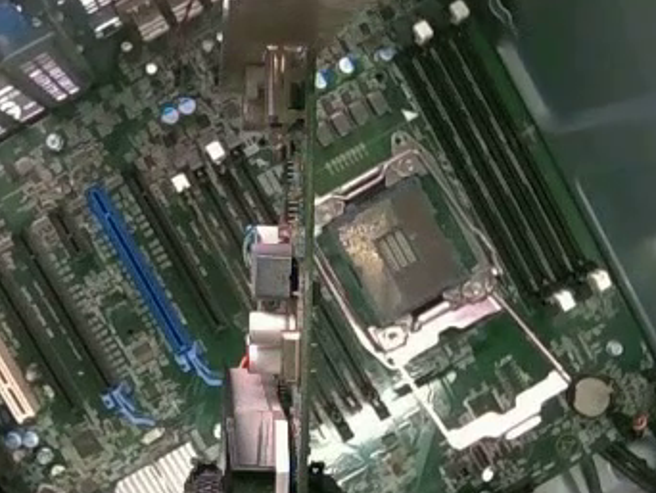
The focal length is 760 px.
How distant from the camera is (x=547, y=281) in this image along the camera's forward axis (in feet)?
1.288

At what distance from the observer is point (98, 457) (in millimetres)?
362

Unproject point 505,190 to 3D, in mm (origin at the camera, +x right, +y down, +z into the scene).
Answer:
(87, -27, 391)

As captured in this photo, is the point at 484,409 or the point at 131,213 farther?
the point at 484,409

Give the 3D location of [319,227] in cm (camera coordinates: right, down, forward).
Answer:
(-0.5, -0.9, 37.6)

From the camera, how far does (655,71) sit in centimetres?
28.3

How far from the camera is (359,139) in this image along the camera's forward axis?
1.244 ft

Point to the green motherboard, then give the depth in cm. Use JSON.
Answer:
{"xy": [94, 177], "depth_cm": 35.8}

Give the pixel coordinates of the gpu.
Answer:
(275, 350)

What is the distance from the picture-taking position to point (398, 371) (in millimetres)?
384

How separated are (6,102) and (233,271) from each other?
0.132 meters

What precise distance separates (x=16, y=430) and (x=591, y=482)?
300 mm

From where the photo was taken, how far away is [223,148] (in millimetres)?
350

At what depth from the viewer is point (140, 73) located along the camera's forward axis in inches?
14.20

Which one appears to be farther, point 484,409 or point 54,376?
point 484,409

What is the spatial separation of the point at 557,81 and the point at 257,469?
282 mm

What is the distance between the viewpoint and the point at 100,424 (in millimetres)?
361

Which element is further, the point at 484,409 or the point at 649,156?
the point at 484,409

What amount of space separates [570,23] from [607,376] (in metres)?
0.180

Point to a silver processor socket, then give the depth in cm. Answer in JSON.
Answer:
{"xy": [409, 244], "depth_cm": 38.3}
